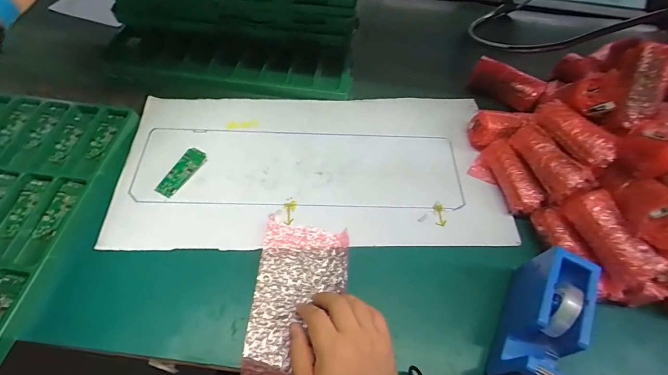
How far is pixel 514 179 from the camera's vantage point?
1.480 ft

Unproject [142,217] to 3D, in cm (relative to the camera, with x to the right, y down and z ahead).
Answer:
(-23.0, 3.6, 42.6)

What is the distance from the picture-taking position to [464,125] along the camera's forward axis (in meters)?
0.52

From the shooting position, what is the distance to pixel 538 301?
0.33m

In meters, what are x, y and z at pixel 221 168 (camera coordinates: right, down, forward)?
(-0.148, -0.026, 0.467)

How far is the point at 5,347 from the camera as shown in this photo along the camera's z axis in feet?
1.11

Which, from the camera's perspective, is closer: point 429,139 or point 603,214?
point 603,214

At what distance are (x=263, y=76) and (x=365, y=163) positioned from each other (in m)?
0.22

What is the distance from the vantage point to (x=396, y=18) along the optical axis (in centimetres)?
72.2

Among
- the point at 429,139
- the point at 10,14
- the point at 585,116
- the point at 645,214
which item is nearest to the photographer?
the point at 10,14

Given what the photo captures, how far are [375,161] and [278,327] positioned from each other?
249mm

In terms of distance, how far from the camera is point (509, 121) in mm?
489

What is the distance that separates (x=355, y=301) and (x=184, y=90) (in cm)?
39.6

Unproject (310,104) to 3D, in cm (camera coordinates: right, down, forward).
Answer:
(-3.7, -12.8, 54.7)

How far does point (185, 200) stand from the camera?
44.3 centimetres

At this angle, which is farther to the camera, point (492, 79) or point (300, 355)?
point (492, 79)

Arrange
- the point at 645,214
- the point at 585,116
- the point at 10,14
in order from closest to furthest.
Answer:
the point at 10,14 < the point at 645,214 < the point at 585,116

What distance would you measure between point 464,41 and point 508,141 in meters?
0.30

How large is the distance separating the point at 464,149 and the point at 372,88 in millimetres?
199

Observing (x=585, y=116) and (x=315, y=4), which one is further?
(x=315, y=4)

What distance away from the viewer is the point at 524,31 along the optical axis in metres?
0.73

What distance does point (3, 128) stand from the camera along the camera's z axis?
0.48 meters

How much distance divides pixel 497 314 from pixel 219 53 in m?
0.54
